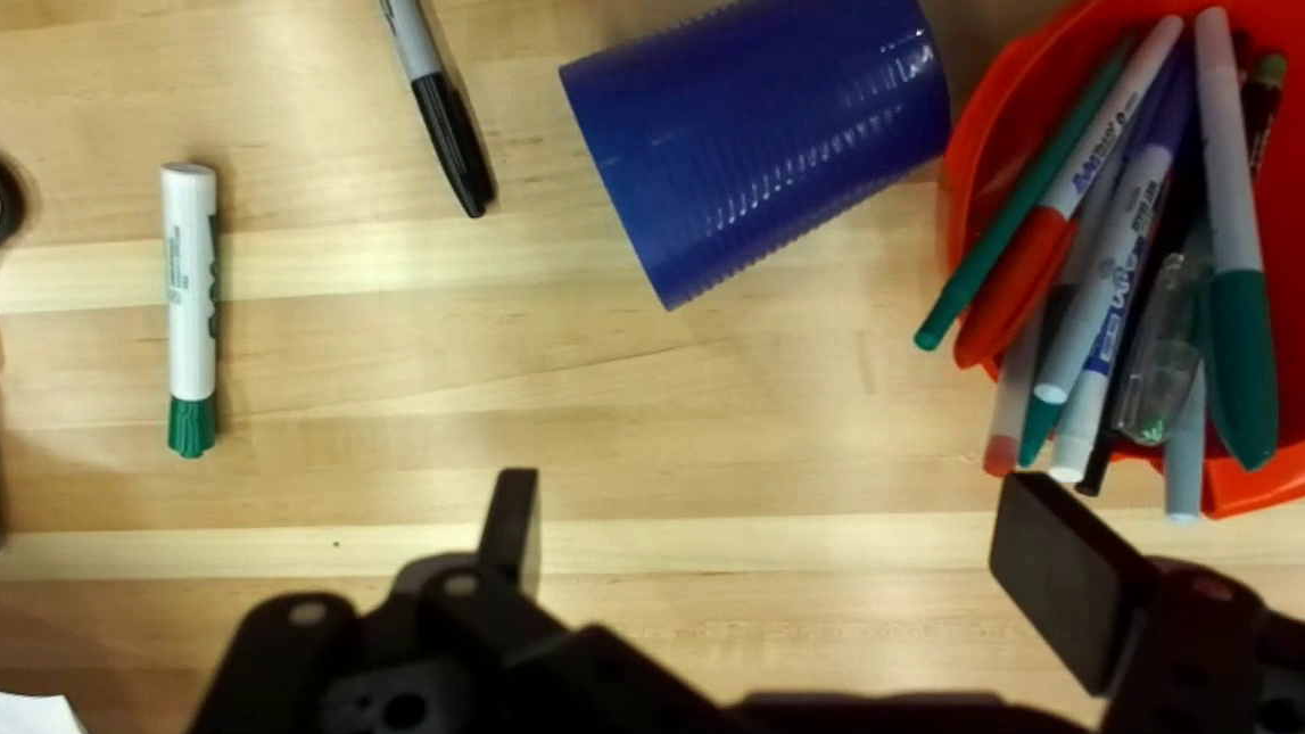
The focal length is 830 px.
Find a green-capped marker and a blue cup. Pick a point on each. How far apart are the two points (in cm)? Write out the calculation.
Green-capped marker: pixel (189, 302), depth ≈ 31.8 cm
Blue cup: pixel (761, 138), depth ≈ 22.7 cm
Difference across the image ≈ 20.5 cm
Depth difference = 31.8 − 22.7 = 9.1 cm
Total distance = √(difference across the image² + depth difference²) = √(20.5² + 9.1²) = 22.4 cm
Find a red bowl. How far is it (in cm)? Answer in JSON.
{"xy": [1298, 283], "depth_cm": 25.6}
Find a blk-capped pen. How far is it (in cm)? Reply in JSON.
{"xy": [439, 113], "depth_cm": 28.8}
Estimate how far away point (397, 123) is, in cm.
30.3
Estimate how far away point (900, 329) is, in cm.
31.1
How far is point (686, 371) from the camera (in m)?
0.326
